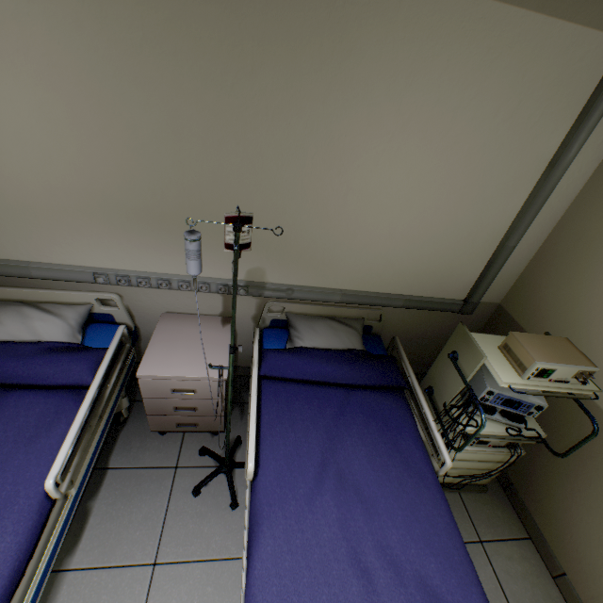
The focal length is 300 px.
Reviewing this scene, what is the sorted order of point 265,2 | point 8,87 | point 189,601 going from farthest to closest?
1. point 189,601
2. point 8,87
3. point 265,2

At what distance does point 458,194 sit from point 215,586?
8.57 feet

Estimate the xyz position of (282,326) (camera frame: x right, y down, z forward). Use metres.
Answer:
(-0.15, 0.19, 2.35)

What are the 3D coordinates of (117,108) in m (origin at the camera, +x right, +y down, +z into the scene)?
(-0.88, -0.92, 1.44)

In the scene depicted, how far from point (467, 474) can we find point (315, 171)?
87.1 inches

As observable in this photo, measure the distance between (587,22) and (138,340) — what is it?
10.5ft

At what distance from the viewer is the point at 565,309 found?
1949 millimetres

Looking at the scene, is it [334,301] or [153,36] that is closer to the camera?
[153,36]

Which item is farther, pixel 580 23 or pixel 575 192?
pixel 575 192

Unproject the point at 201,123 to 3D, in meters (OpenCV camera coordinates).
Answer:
(-0.50, -0.89, 1.51)

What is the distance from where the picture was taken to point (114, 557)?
5.32ft

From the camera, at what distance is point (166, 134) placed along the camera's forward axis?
5.01 feet

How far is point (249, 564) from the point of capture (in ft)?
4.08

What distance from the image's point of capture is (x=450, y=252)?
83.6 inches

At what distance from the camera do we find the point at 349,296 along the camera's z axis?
2219 millimetres

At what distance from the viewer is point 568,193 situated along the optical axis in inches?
75.9

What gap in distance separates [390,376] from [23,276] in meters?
2.44

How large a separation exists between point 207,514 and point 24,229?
201 cm

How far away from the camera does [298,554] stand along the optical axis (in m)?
1.26

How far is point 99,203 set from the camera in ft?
5.59

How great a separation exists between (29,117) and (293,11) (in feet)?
4.33

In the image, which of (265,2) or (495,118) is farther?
(495,118)

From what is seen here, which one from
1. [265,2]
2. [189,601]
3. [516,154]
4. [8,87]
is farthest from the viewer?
[516,154]
